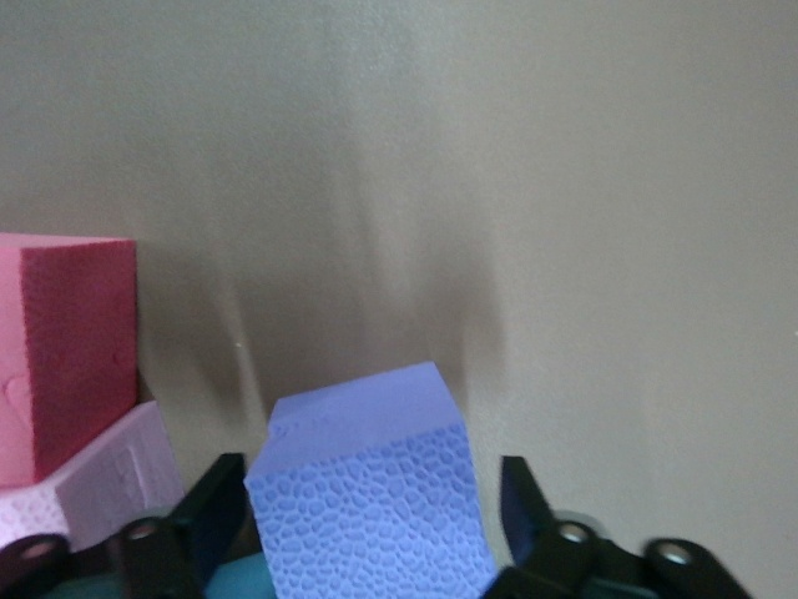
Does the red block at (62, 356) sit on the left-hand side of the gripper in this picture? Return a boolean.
True
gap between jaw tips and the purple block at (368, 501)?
roughly 4.4 centimetres
